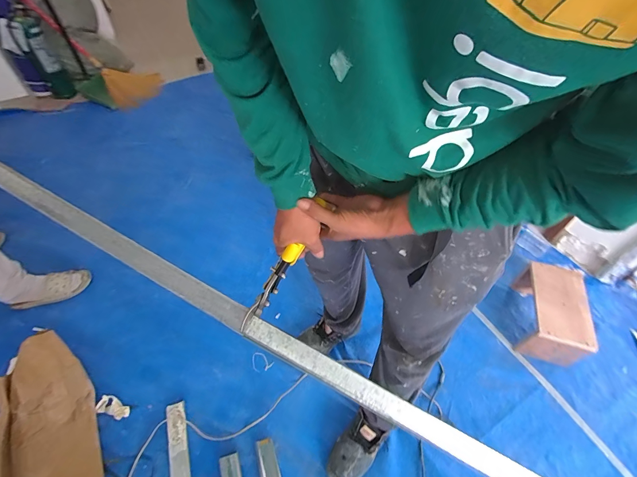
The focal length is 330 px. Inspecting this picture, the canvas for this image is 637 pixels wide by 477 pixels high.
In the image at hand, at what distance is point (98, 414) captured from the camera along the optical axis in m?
1.004

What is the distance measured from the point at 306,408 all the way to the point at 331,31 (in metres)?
1.049

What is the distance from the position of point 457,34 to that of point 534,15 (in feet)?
0.134

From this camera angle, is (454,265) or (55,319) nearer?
(454,265)

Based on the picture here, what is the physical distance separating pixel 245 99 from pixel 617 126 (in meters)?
0.336

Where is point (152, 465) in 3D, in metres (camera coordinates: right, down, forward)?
(-0.464, 0.636, 0.924)

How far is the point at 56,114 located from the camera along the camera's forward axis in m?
2.041

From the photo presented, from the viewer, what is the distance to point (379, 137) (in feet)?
0.950

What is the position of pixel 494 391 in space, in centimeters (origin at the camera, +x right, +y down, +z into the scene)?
(58.2, 50.6, 109.2)

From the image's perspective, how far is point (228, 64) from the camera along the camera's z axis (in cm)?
34.5

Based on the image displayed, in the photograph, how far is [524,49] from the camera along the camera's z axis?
0.552 ft

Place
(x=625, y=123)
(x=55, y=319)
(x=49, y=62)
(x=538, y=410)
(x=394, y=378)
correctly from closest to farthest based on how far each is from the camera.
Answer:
(x=625, y=123)
(x=394, y=378)
(x=538, y=410)
(x=55, y=319)
(x=49, y=62)

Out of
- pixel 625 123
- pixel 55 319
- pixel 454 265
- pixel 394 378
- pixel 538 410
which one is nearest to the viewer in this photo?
pixel 625 123

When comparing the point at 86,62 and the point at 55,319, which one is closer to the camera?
the point at 55,319

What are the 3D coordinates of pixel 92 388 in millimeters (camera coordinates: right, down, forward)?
(-701, 465, 1022)

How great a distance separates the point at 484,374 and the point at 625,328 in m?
0.660

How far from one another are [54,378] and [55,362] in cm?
4.4

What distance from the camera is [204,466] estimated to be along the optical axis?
0.929m

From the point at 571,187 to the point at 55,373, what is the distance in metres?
1.310

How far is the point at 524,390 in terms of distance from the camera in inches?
43.35

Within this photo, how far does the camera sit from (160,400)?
1.048 metres

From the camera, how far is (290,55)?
26.9cm

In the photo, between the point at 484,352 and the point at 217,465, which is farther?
the point at 484,352
